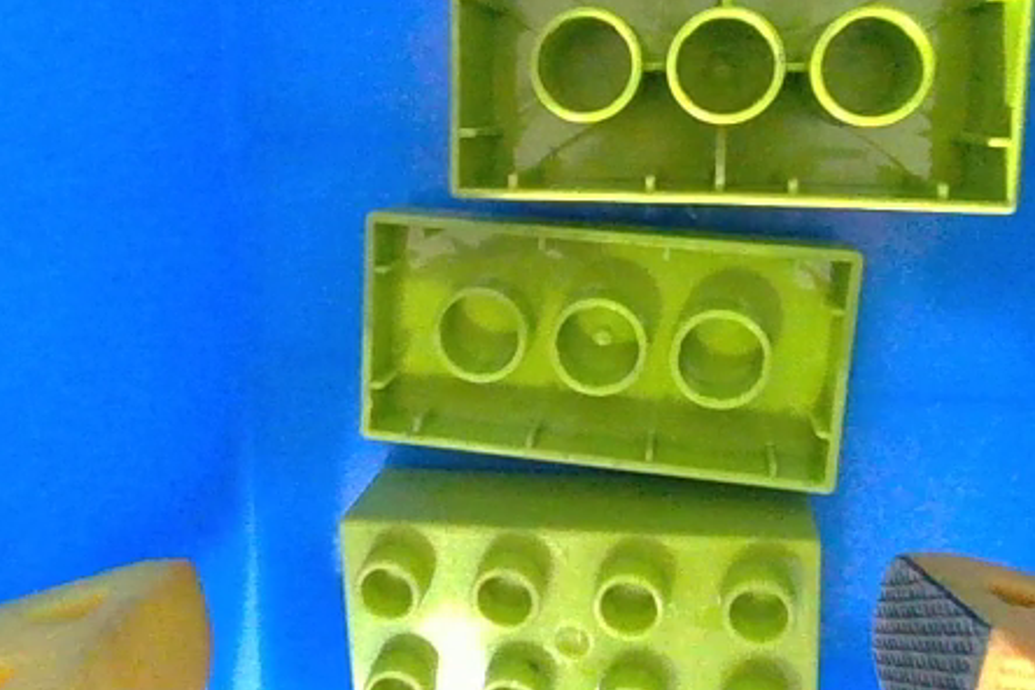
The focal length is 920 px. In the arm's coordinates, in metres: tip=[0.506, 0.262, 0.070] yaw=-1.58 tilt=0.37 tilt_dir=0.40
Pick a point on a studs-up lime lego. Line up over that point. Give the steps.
Studs-up lime lego: pixel (583, 644)
Spot straight below the gripper: (577, 496)
Error right in the picture ≈ 0.001 m
Error up in the picture ≈ -0.020 m
Picture right, in the arm's axes = (cos(yaw), sin(yaw)) = (cos(-1.58), sin(-1.58)) = (-0.009, -1.000)
Picture up, in the arm's axes = (-sin(yaw), cos(yaw)) = (1.000, -0.009)
Move = error right × picture right + error up × picture up = 0.001 × (-0.009, -1.000) + (-0.020) × (1.000, -0.009) = (-0.020, -0.001) m
Target = tip + move = (0.506, 0.262) + (-0.020, -0.001) = (0.486, 0.261) m
Length of the move = √((-0.020)² + (-0.001)²) = 0.02002 m
Already lined up (within 0.02 m)? 0.02002 ≥ 0.02, so no
